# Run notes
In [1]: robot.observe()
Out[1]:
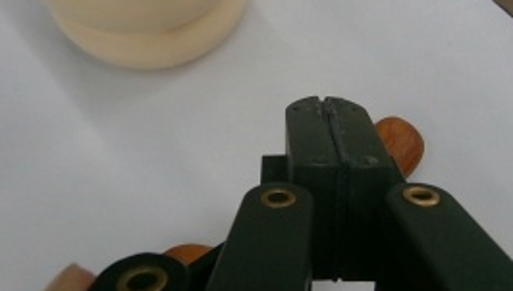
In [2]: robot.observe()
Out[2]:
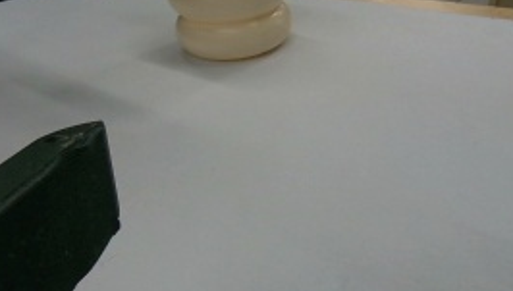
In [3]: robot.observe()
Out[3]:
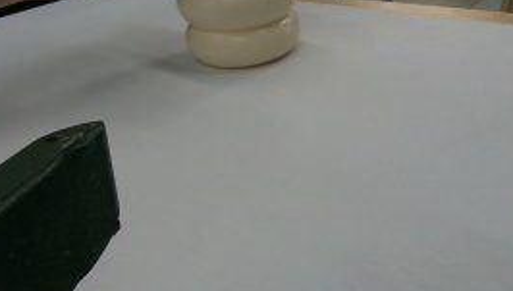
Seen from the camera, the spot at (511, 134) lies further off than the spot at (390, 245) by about 5.2cm.
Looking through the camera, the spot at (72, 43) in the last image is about 47.3cm away.
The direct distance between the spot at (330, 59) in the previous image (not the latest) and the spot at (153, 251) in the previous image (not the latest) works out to 21.7cm.
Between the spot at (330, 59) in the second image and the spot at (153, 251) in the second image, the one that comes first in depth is the spot at (153, 251) in the second image.
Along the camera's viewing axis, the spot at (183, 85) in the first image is 22.9cm out.
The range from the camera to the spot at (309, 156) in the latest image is 23.9cm.
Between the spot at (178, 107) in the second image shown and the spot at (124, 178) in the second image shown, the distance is 7.7cm.
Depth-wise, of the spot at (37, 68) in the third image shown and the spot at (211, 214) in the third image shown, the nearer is the spot at (211, 214) in the third image shown.
